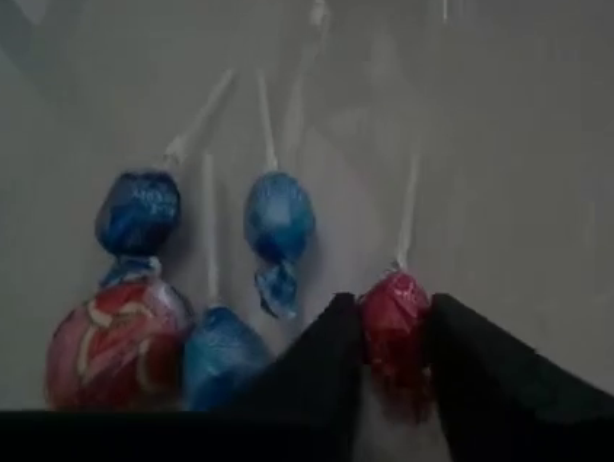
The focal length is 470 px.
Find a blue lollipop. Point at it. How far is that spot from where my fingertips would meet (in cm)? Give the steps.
Where the fingertips would meet: at (398, 313), depth ≈ 10.9 cm
Blue lollipop: at (278, 207), depth ≈ 12.1 cm
Ahead = object depth − fingertip depth = 12.1 − 10.9 = 1.2 cm
Right of the fingertips ≈ -3.0 cm
Down from the fingertips ≈ -2.5 cm
Straight-line distance = √(ahead² + right² + down²) = √(1.2² + (-3.0)² + (-2.5)²) = 4.1 cm
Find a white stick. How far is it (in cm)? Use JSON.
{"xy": [178, 149], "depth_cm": 15.7}
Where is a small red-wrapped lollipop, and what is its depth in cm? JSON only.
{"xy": [395, 302], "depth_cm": 10.6}
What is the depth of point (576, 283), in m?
0.127
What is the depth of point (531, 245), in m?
0.133
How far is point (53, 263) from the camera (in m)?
0.138
